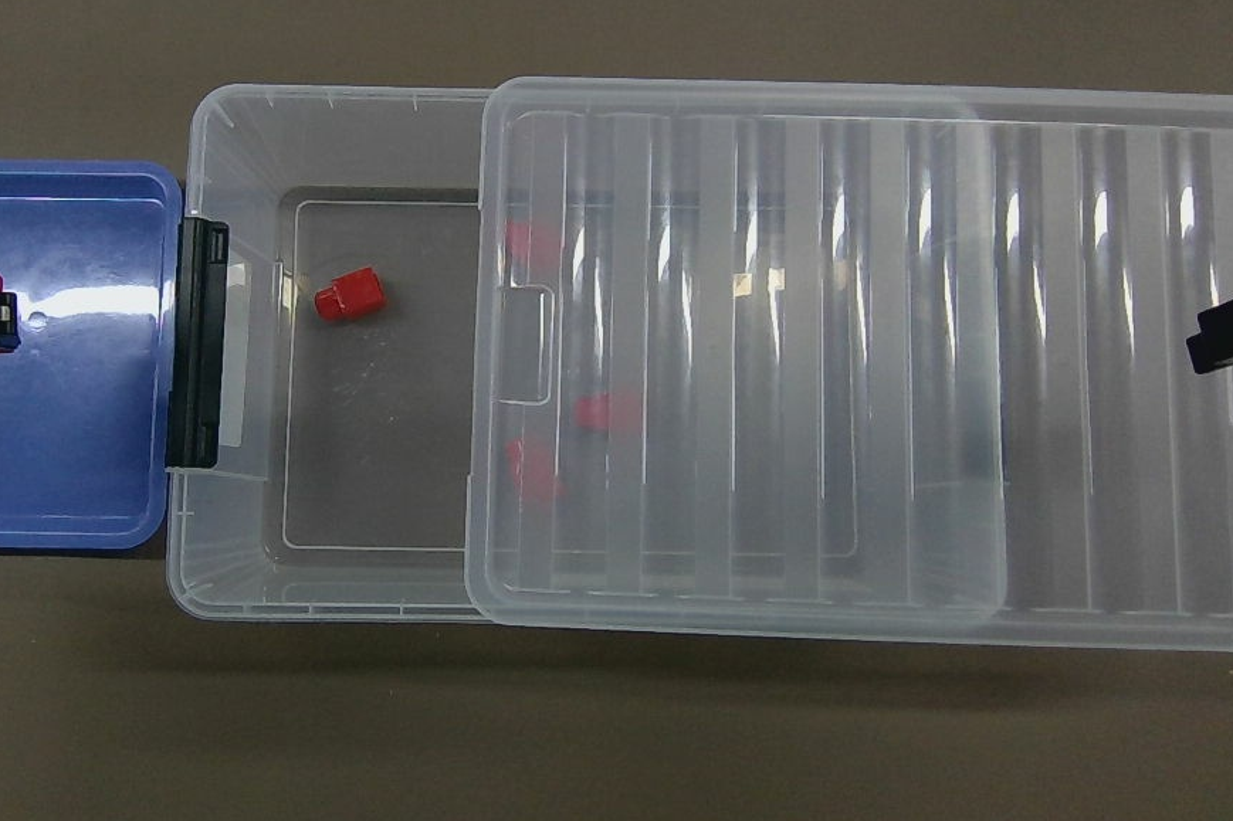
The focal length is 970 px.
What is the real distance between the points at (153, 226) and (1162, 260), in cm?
78.8
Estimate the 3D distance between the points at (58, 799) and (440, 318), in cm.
51.5
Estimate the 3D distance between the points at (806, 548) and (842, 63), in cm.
47.1
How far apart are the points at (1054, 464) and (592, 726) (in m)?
0.412
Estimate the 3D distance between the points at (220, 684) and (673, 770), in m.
0.391
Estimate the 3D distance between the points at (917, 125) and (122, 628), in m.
0.755
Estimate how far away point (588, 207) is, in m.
0.828
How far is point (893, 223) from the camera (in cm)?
69.3
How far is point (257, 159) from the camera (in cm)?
85.4
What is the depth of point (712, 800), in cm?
81.5
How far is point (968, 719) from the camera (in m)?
0.819
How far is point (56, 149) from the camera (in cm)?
87.8
